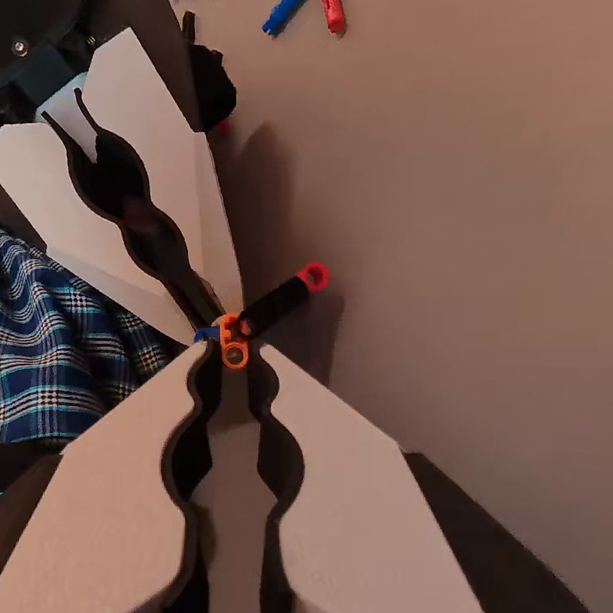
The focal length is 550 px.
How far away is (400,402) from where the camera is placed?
134 mm

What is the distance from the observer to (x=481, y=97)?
140 mm

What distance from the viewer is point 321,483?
0.086 metres

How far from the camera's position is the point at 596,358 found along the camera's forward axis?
0.102 meters

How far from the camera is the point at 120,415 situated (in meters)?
0.098

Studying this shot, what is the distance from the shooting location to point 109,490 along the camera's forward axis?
7.9cm

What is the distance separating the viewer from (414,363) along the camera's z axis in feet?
0.440

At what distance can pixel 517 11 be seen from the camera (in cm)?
13.9

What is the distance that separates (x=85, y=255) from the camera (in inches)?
6.64
